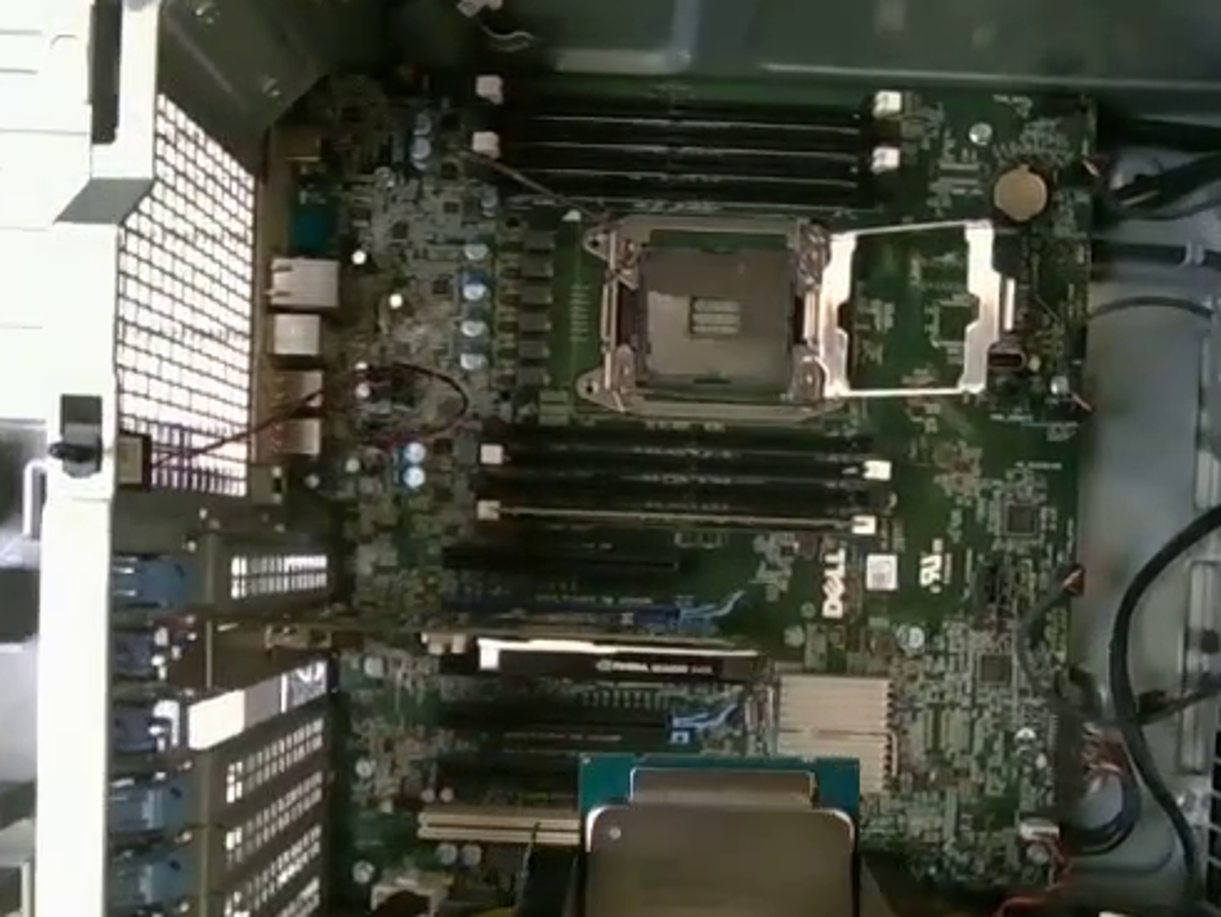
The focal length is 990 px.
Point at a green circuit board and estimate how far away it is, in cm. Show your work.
Pixel: (559, 517)
Opposite edges: (328, 487), (1075, 501)
Span in the image = √((1075 - 328)² + (501 - 487)²) = 747 px
Actual span ≈ 29.0 cm
Depth = focal length · actual span / span in the image = 990 · 29.0 / 747 = 38.4 cm
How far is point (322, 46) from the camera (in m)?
0.325
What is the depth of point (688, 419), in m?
0.379
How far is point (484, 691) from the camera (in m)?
0.383
